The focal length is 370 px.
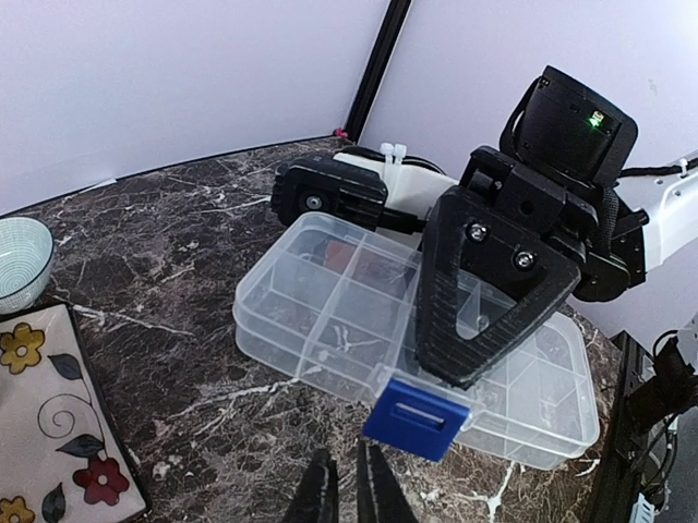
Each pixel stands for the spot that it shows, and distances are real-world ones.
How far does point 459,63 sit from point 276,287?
2.292 feet

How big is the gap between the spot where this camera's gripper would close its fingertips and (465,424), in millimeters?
34

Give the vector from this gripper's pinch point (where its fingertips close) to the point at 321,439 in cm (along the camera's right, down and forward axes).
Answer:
(-1.8, 9.5, 20.1)

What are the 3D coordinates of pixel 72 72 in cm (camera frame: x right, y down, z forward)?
(-32.6, -23.3, 33.4)

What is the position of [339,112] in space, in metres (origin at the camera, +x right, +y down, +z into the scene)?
(0.000, -0.335, 0.789)

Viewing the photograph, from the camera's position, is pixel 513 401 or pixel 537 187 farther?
pixel 537 187

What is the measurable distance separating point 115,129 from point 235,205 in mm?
209

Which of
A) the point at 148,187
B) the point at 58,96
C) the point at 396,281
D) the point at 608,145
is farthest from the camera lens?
the point at 148,187

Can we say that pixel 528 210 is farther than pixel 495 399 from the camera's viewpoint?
Yes

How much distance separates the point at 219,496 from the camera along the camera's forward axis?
0.232 meters

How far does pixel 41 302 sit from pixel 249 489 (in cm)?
26.5

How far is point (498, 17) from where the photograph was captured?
0.546 meters

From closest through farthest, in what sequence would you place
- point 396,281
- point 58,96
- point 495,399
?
point 495,399 < point 396,281 < point 58,96

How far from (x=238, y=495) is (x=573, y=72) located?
74.0 centimetres

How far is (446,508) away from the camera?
26.9 cm

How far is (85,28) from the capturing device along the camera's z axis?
31.1 centimetres

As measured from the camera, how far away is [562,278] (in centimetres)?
12.4

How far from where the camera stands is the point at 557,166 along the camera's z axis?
0.596ft

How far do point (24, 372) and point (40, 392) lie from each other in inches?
1.08

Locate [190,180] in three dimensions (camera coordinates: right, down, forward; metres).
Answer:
(-0.215, -0.120, 0.503)

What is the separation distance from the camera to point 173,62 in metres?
0.436

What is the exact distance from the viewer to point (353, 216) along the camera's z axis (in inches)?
6.90

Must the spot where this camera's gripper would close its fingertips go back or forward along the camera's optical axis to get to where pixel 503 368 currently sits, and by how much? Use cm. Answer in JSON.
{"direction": "forward", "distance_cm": 1.9}

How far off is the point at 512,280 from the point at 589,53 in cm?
60.3

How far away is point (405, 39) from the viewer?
2.260 feet

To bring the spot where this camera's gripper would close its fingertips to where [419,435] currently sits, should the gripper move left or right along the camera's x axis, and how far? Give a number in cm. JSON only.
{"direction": "right", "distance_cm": 2.0}

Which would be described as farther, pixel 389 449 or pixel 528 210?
pixel 389 449
